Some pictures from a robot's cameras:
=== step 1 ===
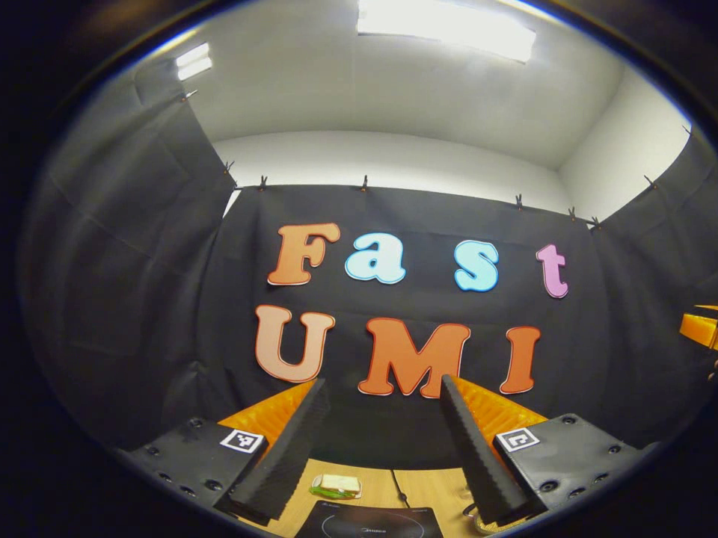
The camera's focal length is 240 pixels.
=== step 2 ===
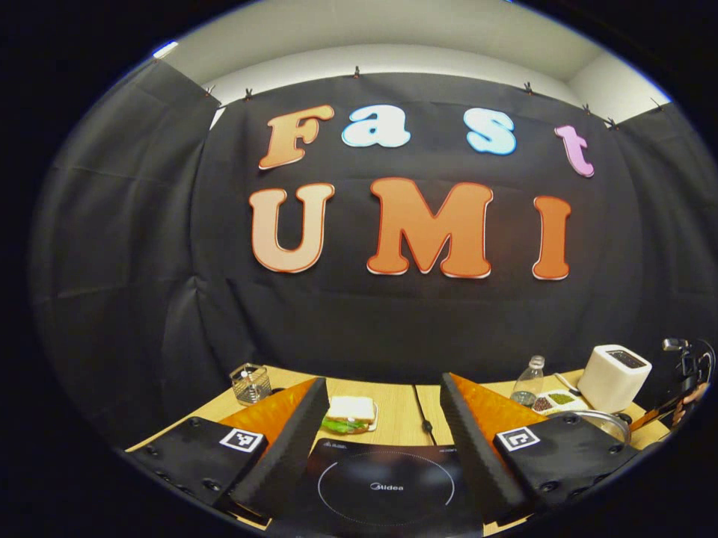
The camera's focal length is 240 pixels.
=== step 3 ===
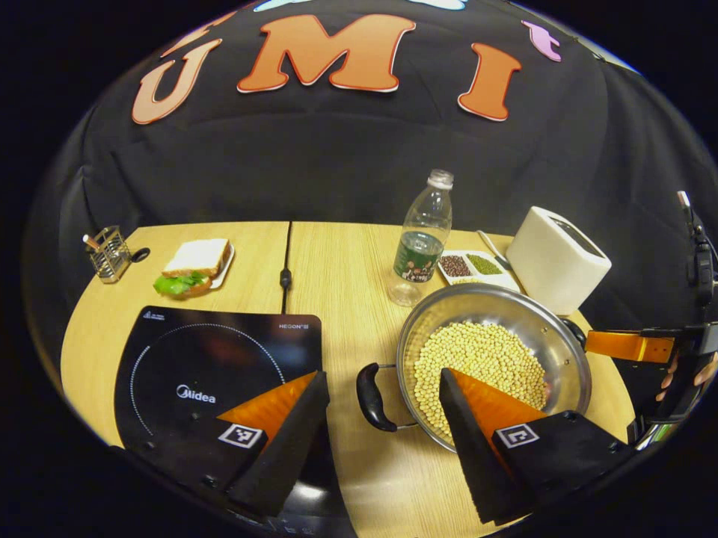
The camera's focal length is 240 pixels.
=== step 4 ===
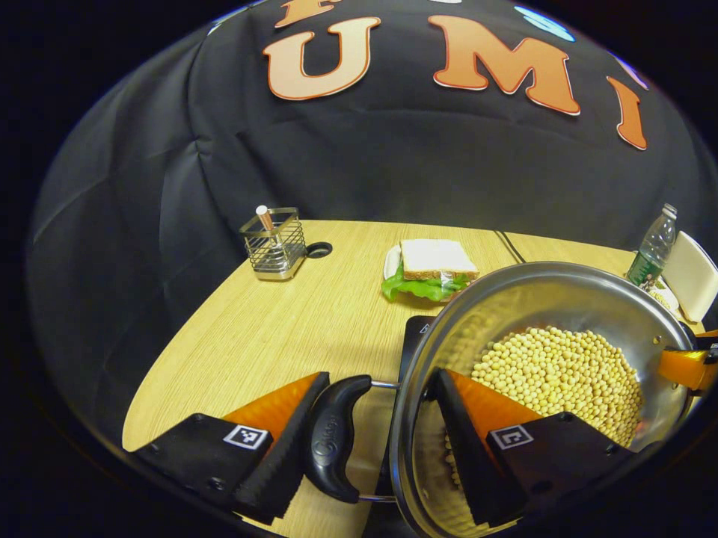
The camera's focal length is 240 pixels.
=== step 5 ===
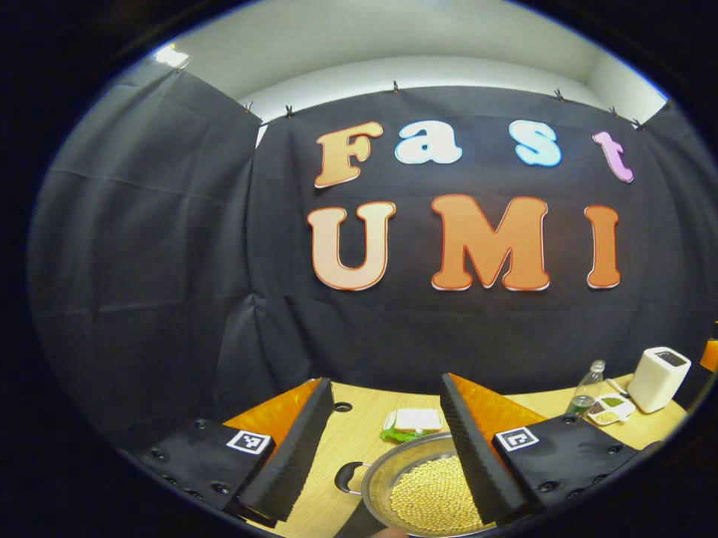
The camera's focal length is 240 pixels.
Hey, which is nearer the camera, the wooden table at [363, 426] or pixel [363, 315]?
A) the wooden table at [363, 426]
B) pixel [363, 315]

A

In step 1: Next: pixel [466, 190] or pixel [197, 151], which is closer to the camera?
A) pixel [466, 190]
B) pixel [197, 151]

B

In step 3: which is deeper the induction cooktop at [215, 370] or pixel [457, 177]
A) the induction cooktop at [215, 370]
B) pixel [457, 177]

B

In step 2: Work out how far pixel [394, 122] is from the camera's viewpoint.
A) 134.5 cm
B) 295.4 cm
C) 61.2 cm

C

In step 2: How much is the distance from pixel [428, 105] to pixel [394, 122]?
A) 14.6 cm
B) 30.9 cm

A

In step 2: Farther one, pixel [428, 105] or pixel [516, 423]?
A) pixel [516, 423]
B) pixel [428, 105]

B

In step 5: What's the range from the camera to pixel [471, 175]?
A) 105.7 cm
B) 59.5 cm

B

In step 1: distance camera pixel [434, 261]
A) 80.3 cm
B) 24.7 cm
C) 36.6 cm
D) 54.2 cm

A

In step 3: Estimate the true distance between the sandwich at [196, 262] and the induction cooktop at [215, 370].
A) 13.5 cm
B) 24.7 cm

B

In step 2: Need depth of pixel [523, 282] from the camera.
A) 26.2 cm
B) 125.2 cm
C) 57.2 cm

C

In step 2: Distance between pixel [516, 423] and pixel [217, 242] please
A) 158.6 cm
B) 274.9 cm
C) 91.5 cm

C

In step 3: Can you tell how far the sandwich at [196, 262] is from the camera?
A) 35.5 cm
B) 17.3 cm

A

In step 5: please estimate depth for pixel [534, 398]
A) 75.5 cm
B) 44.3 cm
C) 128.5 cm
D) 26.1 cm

B

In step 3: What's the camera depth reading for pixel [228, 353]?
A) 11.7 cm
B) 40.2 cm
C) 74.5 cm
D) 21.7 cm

D

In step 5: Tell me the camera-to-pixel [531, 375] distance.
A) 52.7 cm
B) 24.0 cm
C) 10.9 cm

A

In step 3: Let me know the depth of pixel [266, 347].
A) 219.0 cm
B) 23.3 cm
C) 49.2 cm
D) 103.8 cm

B

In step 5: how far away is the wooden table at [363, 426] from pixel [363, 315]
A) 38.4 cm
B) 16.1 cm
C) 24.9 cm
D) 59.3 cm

A

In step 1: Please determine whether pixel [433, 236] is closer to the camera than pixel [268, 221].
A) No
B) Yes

B

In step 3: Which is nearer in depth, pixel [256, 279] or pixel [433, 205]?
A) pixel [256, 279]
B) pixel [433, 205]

B

